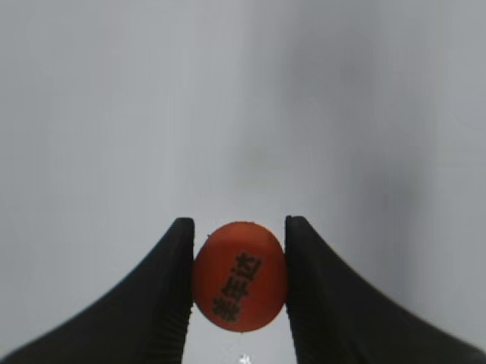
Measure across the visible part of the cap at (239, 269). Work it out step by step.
Physical size ≈ 3.2 cm
Edges: (239, 221), (239, 332)
Apparent size = 332 - 221 = 111 px
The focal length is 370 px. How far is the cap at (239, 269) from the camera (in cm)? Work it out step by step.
Depth = focal length × physical size / apparent size = 370 × 3.2 / 111 = 10.7 cm
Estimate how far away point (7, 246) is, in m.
0.255
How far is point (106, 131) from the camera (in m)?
0.248
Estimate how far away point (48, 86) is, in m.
0.252
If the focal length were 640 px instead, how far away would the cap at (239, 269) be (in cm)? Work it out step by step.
Depth = focal length × physical size / apparent size = 640 × 3.2 / 111 = 18.5 cm
